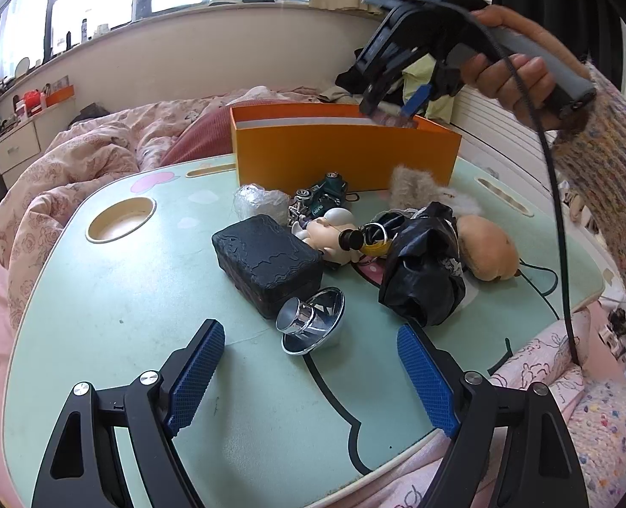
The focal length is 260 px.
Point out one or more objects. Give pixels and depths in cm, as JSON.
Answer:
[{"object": "pale green counter", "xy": [98, 293], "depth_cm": 13.3}, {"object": "chrome metal cup", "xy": [311, 325], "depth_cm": 10.8}]

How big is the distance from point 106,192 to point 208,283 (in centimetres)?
23.2

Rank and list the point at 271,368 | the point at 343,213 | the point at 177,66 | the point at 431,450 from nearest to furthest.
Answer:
the point at 431,450, the point at 271,368, the point at 343,213, the point at 177,66

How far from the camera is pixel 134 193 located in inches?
9.42

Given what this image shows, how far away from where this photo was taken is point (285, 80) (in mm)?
1170

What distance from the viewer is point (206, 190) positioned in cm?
23.9

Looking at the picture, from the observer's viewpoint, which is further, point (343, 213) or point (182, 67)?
point (182, 67)

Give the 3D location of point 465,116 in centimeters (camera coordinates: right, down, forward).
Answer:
(64.5, -58.4, 86.8)

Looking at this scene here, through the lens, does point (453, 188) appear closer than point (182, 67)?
Yes

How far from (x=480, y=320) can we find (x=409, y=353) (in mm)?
67

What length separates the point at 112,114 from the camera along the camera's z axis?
59.6 cm

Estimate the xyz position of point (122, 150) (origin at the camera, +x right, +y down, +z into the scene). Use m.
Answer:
(-0.405, -0.224, 0.424)

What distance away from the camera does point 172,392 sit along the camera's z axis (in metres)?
0.063

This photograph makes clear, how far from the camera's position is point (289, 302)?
117 millimetres

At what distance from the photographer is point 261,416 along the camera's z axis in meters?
0.093

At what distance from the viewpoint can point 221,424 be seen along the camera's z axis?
0.088 meters

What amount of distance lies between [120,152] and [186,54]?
3.163 ft

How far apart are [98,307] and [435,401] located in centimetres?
18.6
